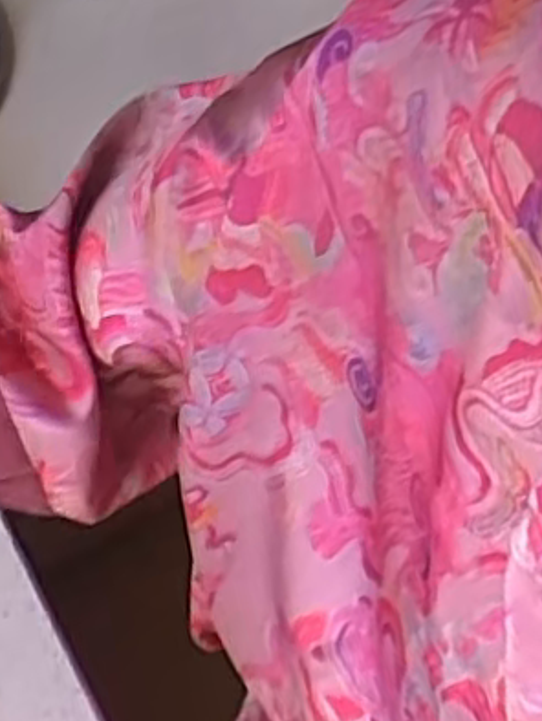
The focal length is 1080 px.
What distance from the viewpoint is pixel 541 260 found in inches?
10.55

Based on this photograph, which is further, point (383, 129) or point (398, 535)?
point (398, 535)

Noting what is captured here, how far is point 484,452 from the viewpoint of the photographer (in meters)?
0.289

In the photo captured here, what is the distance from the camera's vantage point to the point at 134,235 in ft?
1.185

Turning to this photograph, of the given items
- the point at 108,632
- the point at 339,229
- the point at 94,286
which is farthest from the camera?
the point at 108,632

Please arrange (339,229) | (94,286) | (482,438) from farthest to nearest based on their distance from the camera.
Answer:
(94,286), (339,229), (482,438)

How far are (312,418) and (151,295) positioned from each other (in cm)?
6.9

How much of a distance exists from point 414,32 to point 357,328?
9.5 centimetres

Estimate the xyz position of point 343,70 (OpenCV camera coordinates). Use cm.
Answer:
(2.1, -8.4, 30.8)

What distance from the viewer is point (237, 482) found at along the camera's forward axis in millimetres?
397

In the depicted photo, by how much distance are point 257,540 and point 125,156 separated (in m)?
0.152

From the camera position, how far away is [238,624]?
435 millimetres

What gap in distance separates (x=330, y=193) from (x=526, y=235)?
0.073m

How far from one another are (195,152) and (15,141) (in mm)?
496

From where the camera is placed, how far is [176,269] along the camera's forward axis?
35.4 centimetres

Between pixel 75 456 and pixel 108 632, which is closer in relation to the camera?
pixel 75 456

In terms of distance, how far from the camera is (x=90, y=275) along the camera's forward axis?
0.370 m

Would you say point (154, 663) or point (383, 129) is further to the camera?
point (154, 663)

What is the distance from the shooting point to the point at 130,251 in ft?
1.186

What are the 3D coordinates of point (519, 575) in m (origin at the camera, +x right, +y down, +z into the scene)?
(0.058, 0.050, 0.267)

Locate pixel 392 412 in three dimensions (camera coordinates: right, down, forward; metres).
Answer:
(0.036, 0.015, 0.329)

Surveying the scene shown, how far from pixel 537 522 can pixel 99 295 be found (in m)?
0.173

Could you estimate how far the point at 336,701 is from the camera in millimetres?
397
